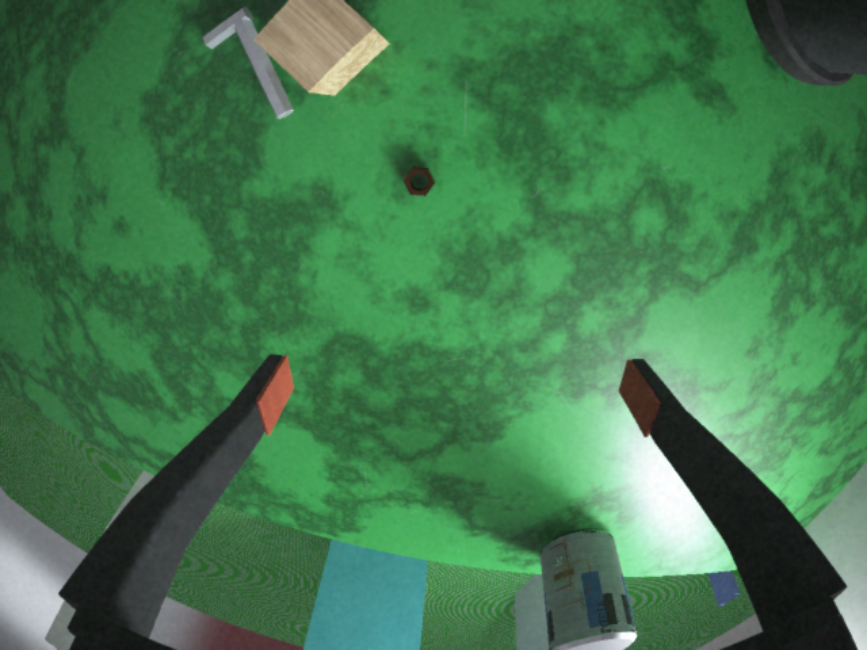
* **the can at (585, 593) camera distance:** 10.2 inches
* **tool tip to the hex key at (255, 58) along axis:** 3.3 inches
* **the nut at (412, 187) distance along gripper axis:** 3.5 inches
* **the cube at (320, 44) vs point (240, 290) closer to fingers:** the cube at (320, 44)
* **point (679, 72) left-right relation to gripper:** right
